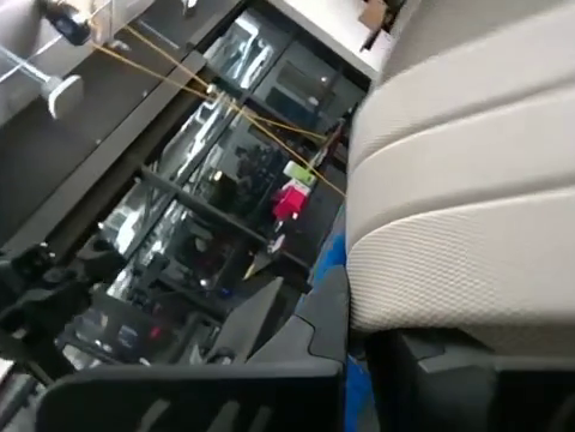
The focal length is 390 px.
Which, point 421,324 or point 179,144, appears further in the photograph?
point 179,144

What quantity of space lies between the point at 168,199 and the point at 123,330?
9.347ft

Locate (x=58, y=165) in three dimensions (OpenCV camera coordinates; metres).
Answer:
(-1.948, -0.434, 3.463)

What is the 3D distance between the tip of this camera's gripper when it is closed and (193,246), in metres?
3.826

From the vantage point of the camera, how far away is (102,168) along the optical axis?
3.616 meters

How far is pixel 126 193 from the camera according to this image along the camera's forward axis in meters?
3.749

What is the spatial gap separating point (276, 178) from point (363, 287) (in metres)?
4.298

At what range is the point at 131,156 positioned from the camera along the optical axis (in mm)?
3829

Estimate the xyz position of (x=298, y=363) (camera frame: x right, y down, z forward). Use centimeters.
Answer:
(0.2, 2.2, 5.7)

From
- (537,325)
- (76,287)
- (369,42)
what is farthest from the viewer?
(369,42)

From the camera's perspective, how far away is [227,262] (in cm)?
383.2

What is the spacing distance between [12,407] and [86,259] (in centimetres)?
317.7

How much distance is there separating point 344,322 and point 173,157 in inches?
164.75

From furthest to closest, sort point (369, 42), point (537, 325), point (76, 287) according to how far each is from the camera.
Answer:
point (369, 42) → point (76, 287) → point (537, 325)

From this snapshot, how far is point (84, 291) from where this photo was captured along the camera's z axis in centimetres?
53.8

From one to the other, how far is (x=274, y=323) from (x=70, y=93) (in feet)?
6.369

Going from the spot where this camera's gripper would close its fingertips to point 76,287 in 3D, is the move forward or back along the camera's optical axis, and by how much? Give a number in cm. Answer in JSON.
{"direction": "forward", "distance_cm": 42.5}

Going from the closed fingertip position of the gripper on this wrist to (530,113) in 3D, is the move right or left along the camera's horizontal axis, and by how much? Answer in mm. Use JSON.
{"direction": "right", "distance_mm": 24}

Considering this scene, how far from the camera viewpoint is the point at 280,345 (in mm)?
64

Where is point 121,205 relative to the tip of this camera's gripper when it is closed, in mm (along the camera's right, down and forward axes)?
(-1536, -112, 3589)

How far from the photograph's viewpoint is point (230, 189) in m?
4.143

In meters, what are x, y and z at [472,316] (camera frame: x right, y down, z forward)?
(0.031, 0.017, 0.063)

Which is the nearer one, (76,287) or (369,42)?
(76,287)

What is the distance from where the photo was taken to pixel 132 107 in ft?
12.933

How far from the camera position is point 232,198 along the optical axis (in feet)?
13.479

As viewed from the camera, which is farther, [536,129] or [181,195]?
[181,195]
